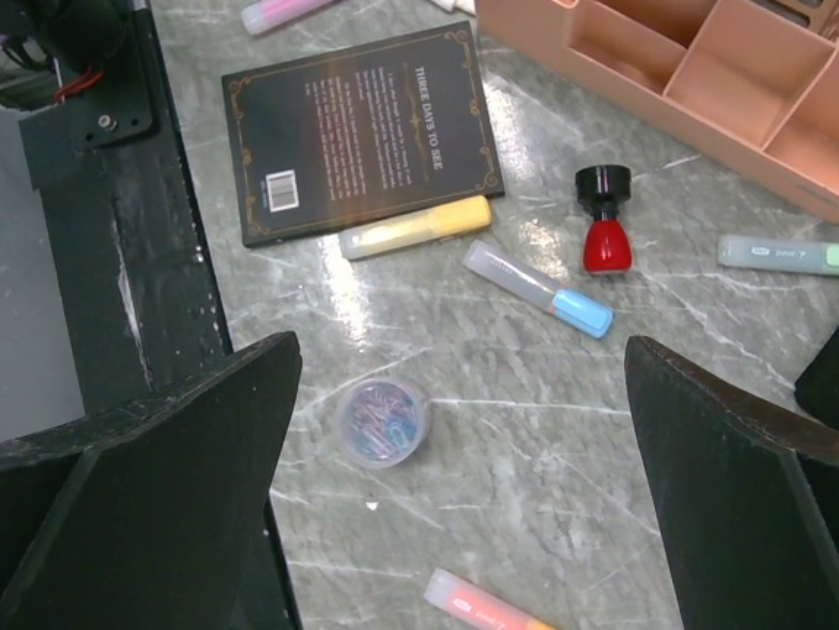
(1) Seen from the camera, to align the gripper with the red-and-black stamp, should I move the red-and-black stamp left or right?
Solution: left
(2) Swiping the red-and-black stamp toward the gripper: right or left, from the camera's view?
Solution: left
